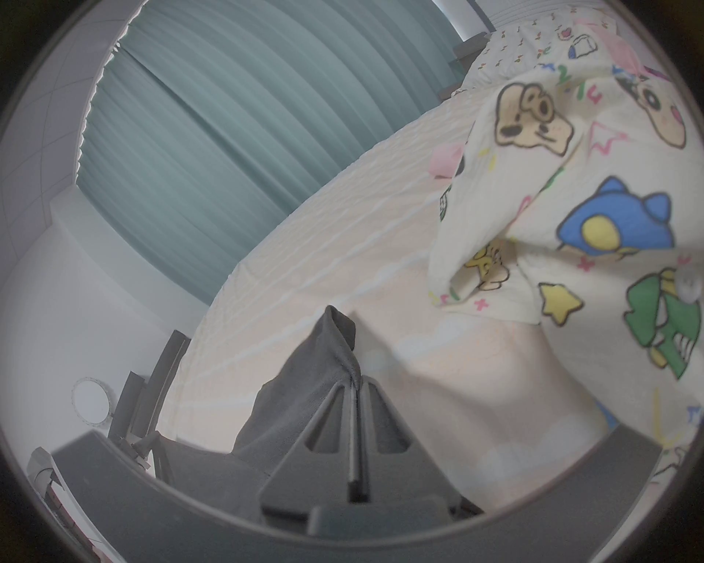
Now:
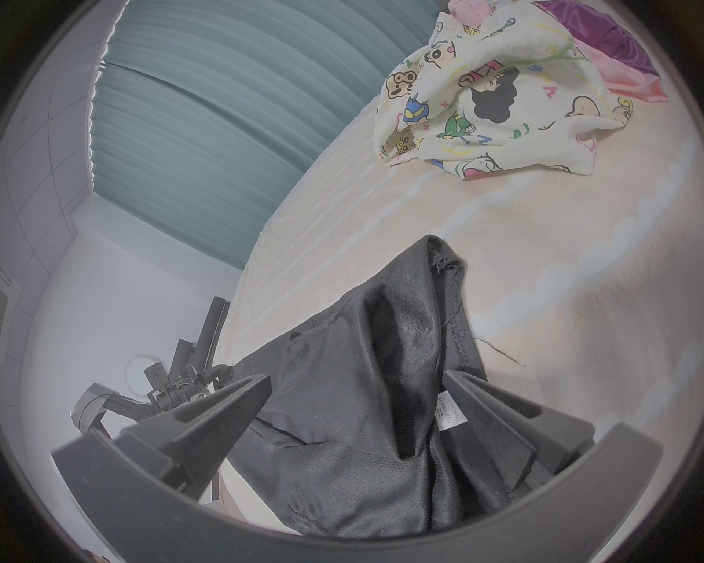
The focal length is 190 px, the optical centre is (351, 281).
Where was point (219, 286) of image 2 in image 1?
[181, 318]
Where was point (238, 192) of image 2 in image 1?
[215, 223]
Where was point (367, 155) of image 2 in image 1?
[377, 234]
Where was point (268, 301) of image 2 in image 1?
[207, 428]
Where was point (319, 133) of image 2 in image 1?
[312, 175]
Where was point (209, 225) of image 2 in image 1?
[180, 251]
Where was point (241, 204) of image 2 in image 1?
[216, 236]
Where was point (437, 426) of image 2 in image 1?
on the gripper
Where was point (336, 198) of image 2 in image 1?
[316, 308]
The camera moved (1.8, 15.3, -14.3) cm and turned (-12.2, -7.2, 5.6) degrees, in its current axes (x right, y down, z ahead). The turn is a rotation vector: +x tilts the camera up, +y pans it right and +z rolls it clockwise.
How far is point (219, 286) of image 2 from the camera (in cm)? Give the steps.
In image 1: (181, 318)
Lens distortion: too large to triangulate
Depth by eye: about 212.1 cm
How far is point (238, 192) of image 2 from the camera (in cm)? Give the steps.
In image 1: (215, 223)
Lens distortion: too large to triangulate
Depth by eye: about 152.1 cm
